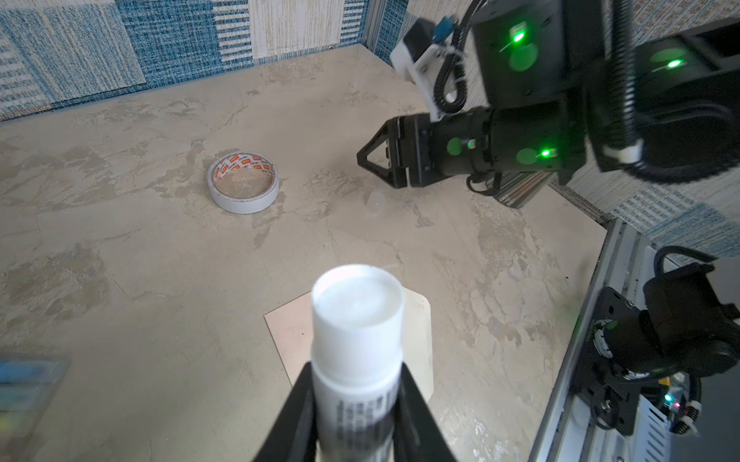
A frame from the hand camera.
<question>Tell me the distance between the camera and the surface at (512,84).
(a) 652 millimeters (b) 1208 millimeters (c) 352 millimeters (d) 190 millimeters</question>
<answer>d</answer>
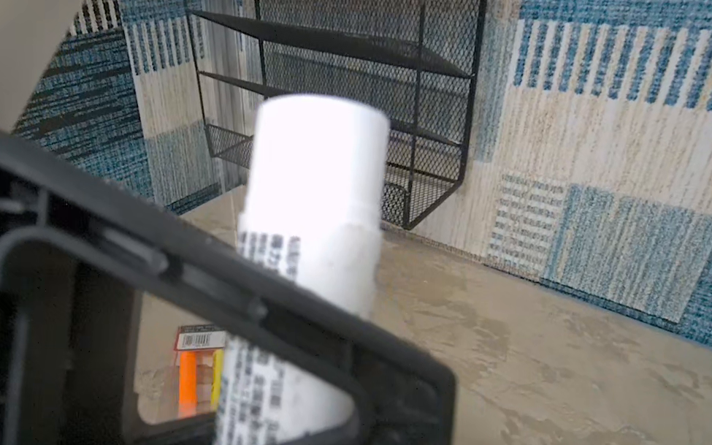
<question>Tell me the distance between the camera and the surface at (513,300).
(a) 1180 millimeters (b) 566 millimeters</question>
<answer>b</answer>
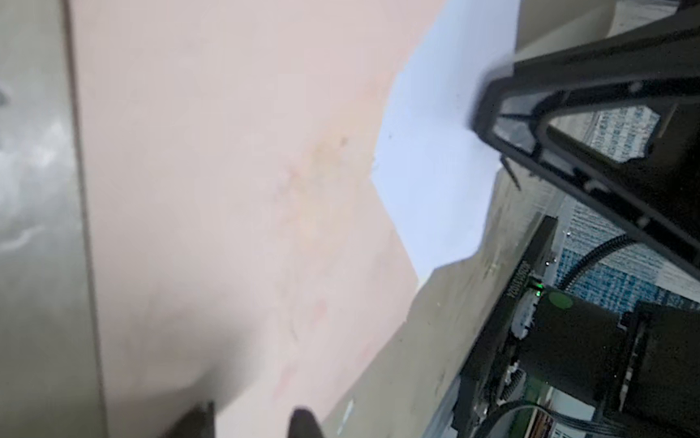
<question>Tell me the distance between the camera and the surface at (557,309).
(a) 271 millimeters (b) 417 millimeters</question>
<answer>b</answer>
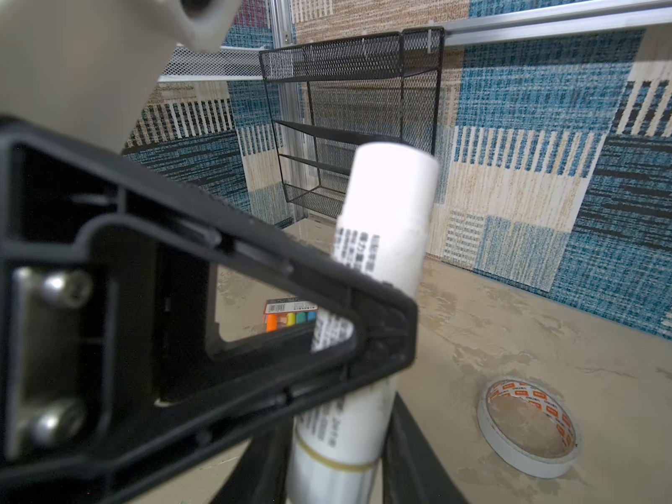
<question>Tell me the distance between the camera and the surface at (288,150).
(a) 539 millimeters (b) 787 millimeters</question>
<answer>b</answer>
